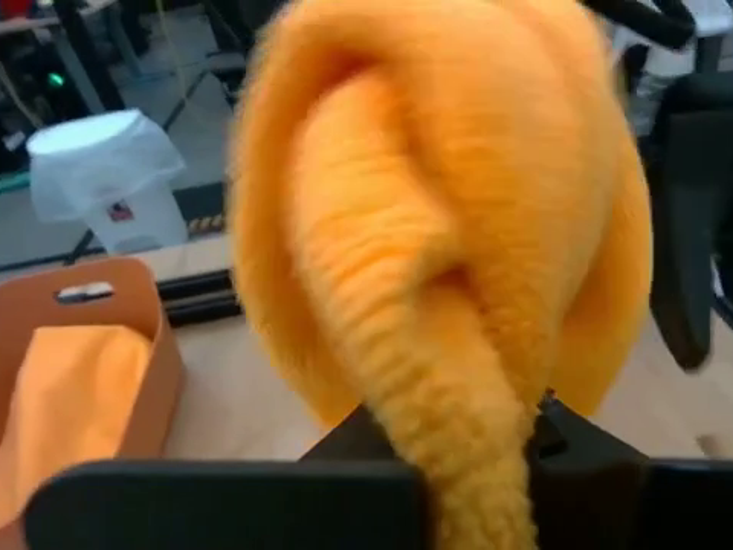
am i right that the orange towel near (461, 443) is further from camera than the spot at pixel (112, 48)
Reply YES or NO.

NO

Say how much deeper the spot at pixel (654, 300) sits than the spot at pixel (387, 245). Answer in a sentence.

Taking the spot at pixel (387, 245) as the reference, the spot at pixel (654, 300) is farther away by 7.4 cm.

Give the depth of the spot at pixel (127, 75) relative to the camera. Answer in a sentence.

From where the picture was taken, the spot at pixel (127, 75) is about 437.1 cm away.

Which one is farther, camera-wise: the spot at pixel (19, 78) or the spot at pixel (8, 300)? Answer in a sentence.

Between the spot at pixel (8, 300) and the spot at pixel (19, 78), the one that lies farther from the camera is the spot at pixel (19, 78).

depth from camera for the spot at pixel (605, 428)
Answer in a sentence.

The distance between the lens and the spot at pixel (605, 428) is 37.6 cm.

